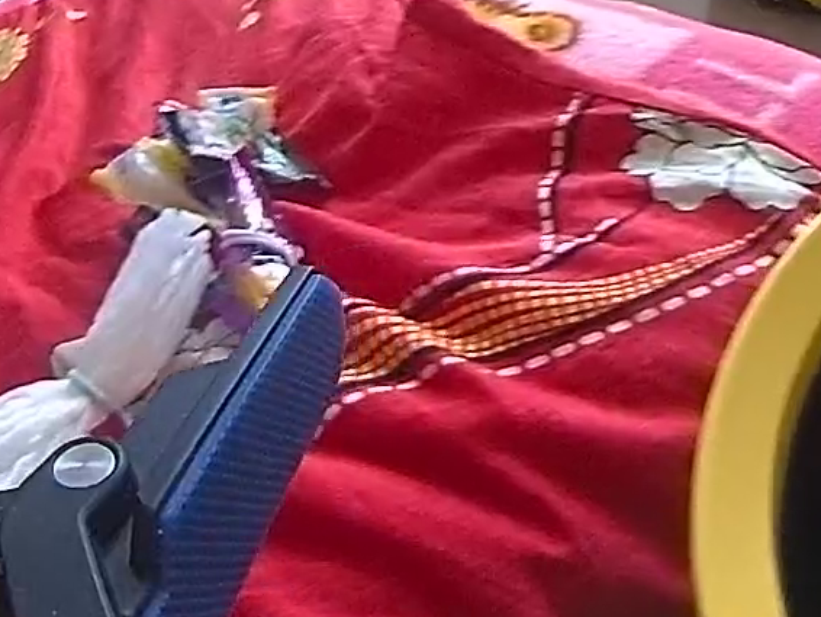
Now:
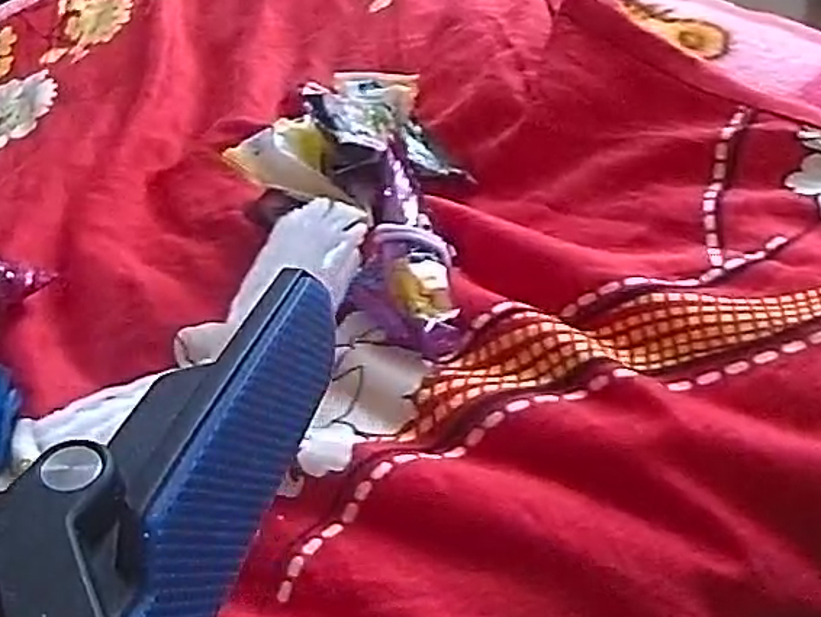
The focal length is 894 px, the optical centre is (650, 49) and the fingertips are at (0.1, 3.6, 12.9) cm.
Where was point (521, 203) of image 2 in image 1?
[371, 204]
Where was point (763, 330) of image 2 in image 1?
[590, 311]
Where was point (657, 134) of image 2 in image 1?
[498, 126]
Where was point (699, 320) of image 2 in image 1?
[527, 304]
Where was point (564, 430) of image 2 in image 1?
[395, 419]
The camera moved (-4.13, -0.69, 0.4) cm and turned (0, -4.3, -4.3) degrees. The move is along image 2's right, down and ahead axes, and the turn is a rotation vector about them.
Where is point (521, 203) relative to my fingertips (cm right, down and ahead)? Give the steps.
Match in image 1: (371, 204)
Lens distortion: too large to triangulate
Depth: about 36.3 cm
Right of the camera: about -5.3 cm
Down from the camera: about 6.4 cm
From the fingertips = (right, down, depth) - fingertips = (-5.3, 6.4, 36.3) - (0.1, 3.6, 12.9) = (-5.4, 2.8, 23.4) cm
Would closing now pinch that exact spot? no
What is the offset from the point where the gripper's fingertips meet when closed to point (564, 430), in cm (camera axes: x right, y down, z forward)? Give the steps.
Match in image 1: (395, 419)
Lens distortion: too large to triangulate
Depth: about 24.6 cm
Right of the camera: about -2.5 cm
Down from the camera: about 11.3 cm
From the fingertips = (right, down, depth) - fingertips = (-2.5, 11.3, 24.6) - (0.1, 3.6, 12.9) = (-2.6, 7.7, 11.7) cm
Would closing now pinch that exact spot? no
